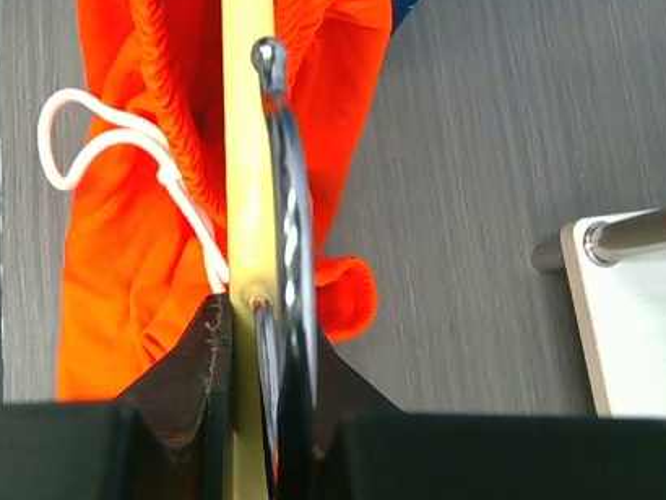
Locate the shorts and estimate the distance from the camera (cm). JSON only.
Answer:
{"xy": [119, 244], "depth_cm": 36.8}

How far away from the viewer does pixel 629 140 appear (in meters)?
0.54

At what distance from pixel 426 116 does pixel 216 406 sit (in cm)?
43.8

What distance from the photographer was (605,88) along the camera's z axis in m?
0.54

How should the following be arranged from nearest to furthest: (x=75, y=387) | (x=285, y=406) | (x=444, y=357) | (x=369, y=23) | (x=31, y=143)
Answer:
(x=285, y=406), (x=369, y=23), (x=75, y=387), (x=31, y=143), (x=444, y=357)

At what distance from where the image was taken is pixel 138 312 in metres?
0.36

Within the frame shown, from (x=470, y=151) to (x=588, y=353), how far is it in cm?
17.0

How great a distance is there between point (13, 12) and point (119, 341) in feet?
0.84

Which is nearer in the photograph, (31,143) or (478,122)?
(31,143)

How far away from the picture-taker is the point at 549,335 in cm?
49.1

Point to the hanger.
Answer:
(244, 96)

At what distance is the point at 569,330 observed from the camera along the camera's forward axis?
0.49m

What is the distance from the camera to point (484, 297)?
48.3 centimetres

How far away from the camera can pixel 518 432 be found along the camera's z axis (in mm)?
36

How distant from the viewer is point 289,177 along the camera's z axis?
110 mm

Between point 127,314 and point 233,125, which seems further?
point 127,314

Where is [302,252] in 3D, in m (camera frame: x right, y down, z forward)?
(-0.005, 0.000, 0.103)

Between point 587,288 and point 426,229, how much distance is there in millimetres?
116

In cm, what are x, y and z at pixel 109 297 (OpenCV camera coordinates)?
(-13.2, 2.8, 36.5)

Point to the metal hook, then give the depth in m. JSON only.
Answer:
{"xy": [288, 211], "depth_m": 0.106}
